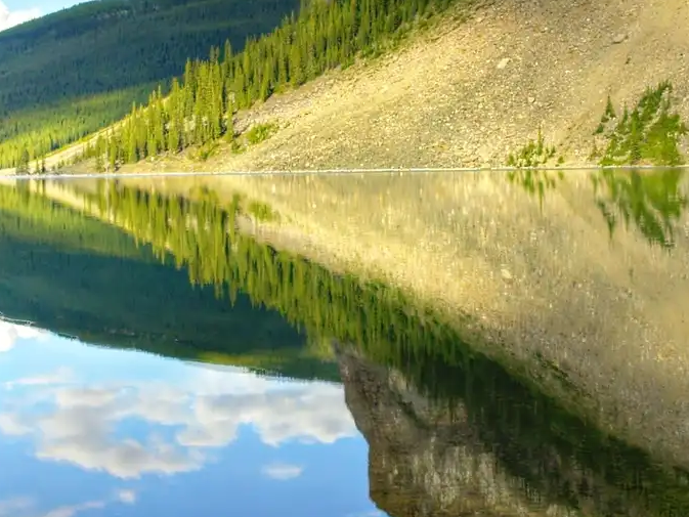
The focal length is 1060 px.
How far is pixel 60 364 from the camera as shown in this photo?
2077 centimetres

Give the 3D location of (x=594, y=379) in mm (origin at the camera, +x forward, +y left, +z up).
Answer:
(17369, -3971, -1910)

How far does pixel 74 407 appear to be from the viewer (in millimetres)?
16966

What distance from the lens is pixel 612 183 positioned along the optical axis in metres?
76.1

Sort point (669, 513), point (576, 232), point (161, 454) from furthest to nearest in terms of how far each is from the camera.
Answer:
1. point (576, 232)
2. point (161, 454)
3. point (669, 513)

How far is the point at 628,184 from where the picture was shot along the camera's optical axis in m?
73.5

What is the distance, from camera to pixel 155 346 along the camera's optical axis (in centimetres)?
2257

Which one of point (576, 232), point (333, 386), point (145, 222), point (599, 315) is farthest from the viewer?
point (145, 222)

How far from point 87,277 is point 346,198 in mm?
37906

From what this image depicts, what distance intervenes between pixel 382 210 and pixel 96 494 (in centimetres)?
4535

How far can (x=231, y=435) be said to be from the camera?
15.2 meters

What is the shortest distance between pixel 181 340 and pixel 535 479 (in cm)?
1208

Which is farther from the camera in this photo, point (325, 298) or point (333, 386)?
point (325, 298)

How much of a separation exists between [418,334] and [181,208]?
49725 mm

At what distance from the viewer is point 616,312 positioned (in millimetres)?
22818

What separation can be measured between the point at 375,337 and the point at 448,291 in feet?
18.5

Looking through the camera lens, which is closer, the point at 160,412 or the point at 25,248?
the point at 160,412

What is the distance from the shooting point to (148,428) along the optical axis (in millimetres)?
15650

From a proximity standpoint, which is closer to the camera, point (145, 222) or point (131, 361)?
point (131, 361)

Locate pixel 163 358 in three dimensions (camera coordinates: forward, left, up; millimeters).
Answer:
(21287, 3686, -2011)

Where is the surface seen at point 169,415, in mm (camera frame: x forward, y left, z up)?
(16449, 2744, -2423)

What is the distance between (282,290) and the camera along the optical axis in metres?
29.4

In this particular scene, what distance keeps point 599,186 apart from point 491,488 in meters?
63.1
